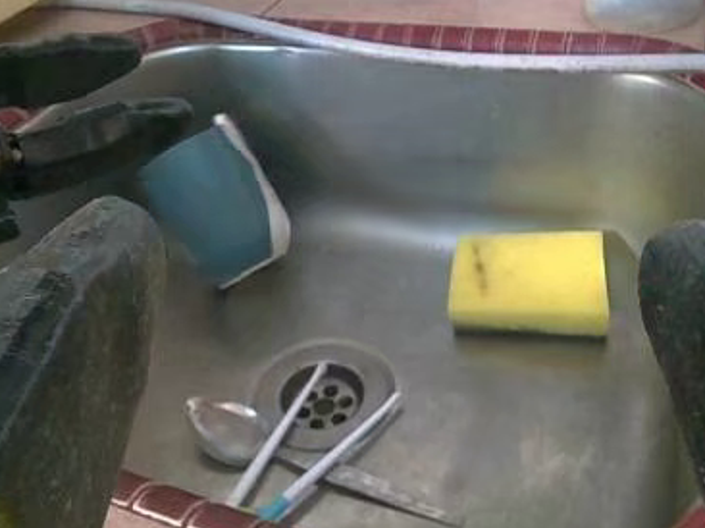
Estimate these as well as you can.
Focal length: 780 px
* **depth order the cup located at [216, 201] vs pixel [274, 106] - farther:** Pixel [274, 106].
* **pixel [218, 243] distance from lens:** 0.477 metres.
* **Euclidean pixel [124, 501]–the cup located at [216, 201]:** 0.249 metres.
